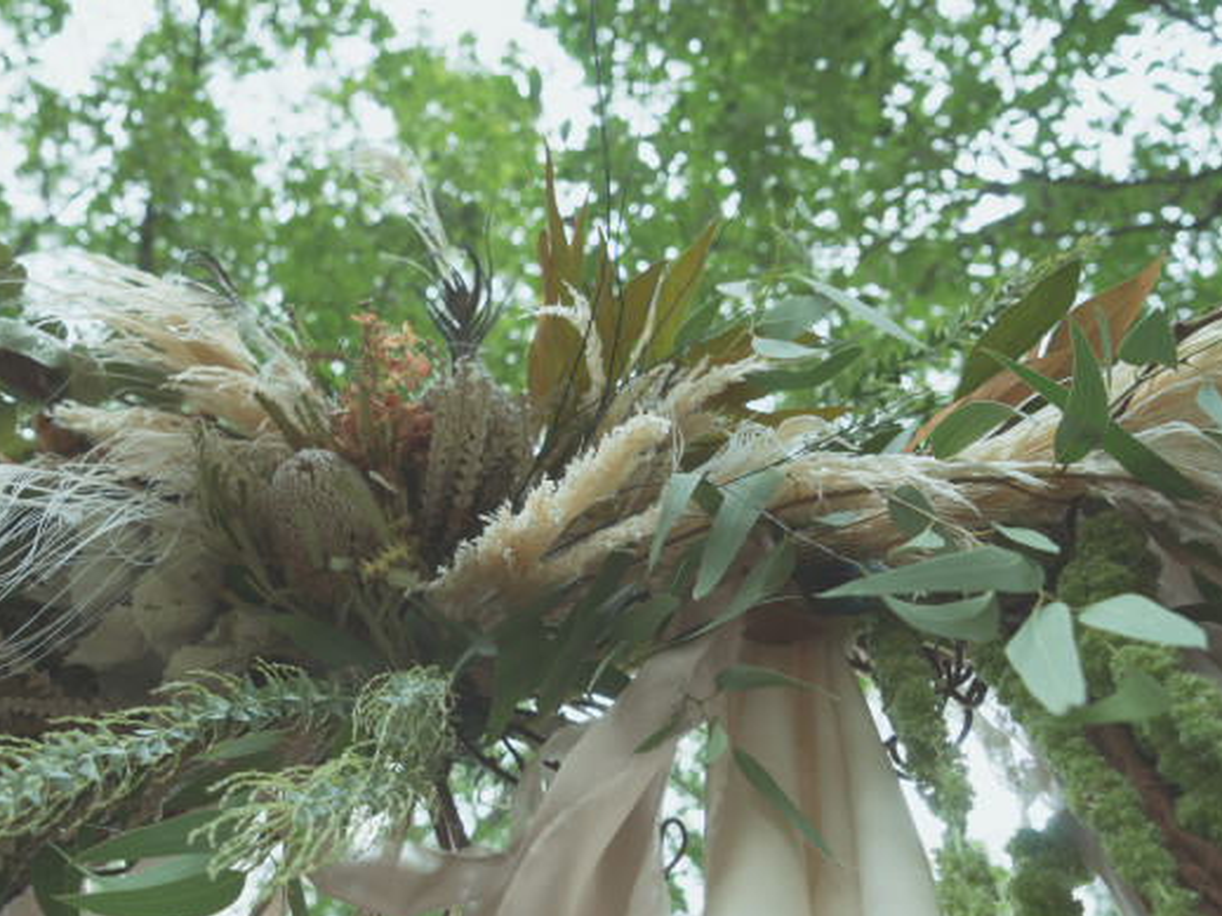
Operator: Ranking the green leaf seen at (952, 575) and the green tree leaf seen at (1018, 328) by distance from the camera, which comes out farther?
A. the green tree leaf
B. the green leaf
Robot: A
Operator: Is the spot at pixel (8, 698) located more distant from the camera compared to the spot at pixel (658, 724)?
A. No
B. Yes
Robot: B
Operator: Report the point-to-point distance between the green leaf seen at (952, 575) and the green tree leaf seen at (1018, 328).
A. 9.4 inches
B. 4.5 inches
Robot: A
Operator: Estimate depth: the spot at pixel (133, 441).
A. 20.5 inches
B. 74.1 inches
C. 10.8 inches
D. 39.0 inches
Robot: D
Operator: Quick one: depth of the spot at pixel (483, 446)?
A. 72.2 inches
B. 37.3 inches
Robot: B
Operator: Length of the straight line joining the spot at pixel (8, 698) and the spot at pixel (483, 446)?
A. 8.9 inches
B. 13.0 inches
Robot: B
